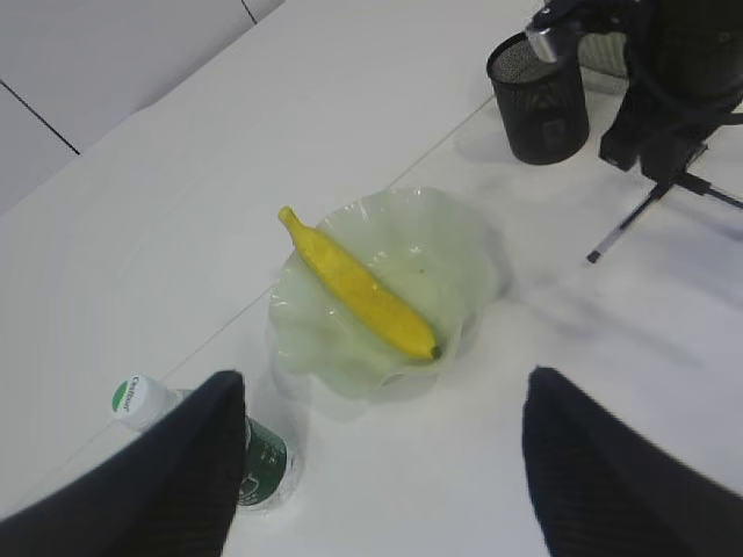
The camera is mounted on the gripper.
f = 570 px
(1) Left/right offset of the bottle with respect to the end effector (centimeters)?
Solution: 15.0 to the left
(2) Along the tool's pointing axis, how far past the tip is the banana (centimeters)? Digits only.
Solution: 36.7
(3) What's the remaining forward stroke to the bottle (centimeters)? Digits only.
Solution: 20.4
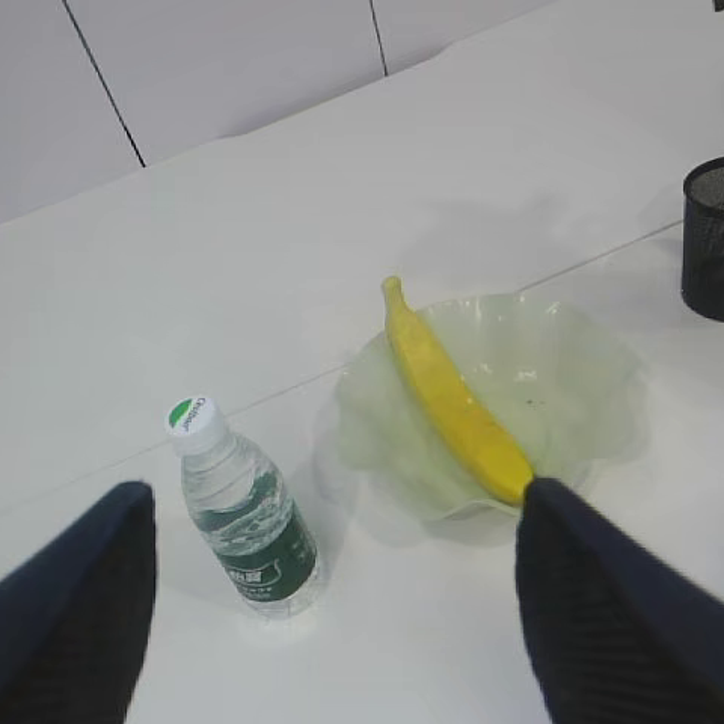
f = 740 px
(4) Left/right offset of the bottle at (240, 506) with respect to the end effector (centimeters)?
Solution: 5.0 to the left
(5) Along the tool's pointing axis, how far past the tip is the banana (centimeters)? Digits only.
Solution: 35.4
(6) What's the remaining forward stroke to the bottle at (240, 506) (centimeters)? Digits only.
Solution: 26.2
